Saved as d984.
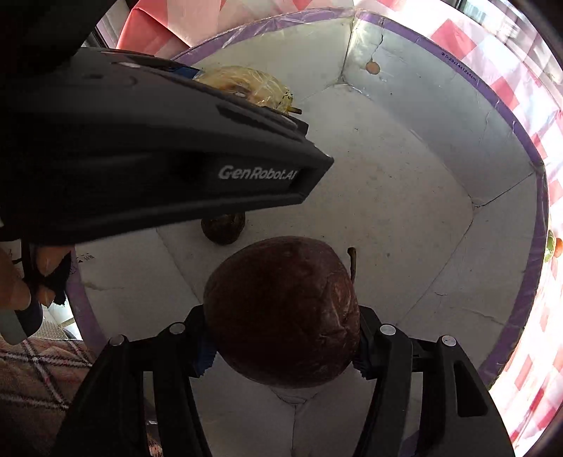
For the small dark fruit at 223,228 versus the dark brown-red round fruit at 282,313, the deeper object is the small dark fruit.
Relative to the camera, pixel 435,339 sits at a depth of 10.7 centimetres.
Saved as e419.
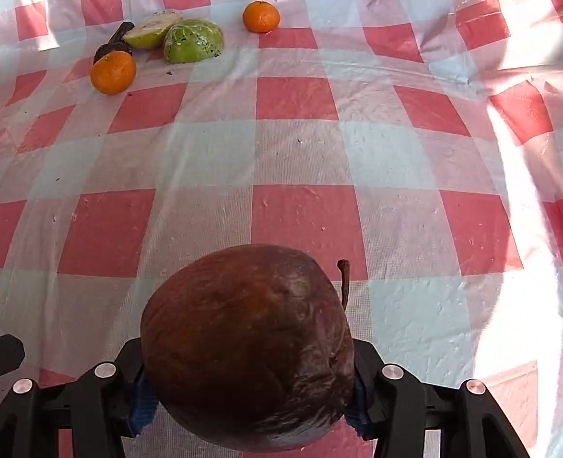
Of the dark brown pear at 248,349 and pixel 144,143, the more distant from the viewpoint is pixel 144,143.
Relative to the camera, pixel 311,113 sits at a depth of 19.3 centimetres.
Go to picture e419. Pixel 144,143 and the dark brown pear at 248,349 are 16.9 centimetres apart.
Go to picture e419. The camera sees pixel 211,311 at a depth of 6.3 centimetres.
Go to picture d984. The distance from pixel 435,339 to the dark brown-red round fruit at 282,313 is 12.3 centimetres.
